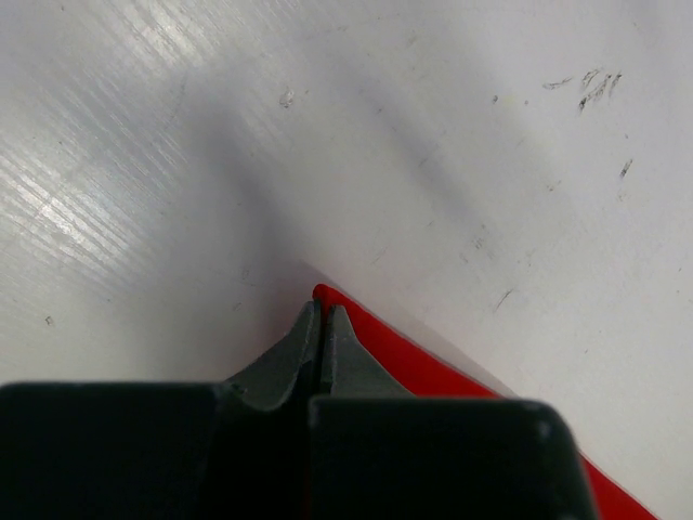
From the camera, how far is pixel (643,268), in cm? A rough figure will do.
I'd estimate 24 centimetres.
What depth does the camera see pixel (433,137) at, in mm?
About 173 millimetres from the camera.
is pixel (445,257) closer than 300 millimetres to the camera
Yes.
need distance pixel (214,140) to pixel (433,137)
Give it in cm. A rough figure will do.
Roughly 9 centimetres.
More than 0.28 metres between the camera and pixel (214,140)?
No.
